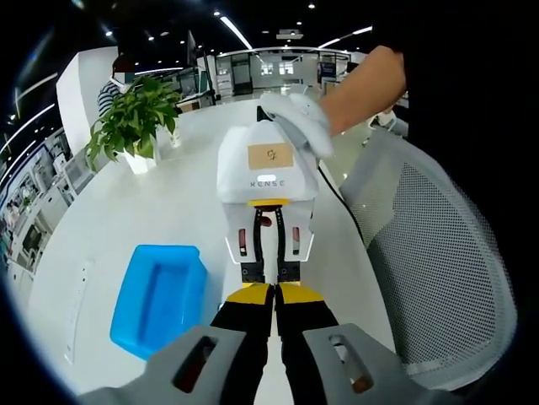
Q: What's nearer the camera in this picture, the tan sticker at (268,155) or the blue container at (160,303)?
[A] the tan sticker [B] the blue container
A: A
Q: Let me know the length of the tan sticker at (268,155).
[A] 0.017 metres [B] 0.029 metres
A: B
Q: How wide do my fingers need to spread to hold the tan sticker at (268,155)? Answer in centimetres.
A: 1.7 centimetres
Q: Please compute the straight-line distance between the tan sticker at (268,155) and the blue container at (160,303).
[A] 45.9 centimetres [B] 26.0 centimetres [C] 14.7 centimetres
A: B
